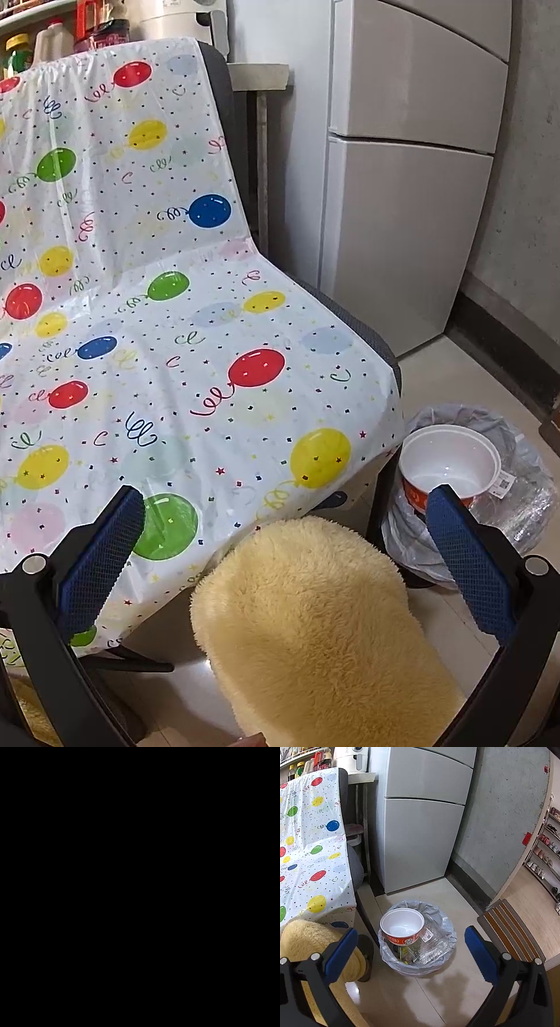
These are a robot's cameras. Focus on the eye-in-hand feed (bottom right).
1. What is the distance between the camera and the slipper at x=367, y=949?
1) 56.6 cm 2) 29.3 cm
1) 56.6 cm
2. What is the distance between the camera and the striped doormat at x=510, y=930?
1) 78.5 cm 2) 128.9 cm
1) 78.5 cm
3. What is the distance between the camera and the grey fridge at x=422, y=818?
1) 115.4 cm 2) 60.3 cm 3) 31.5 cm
2) 60.3 cm
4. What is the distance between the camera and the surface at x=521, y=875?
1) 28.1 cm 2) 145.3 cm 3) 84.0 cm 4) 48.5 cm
2) 145.3 cm
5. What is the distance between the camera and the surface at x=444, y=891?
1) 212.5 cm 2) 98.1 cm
2) 98.1 cm
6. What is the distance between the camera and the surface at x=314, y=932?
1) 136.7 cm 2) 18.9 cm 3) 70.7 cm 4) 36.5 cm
2) 18.9 cm
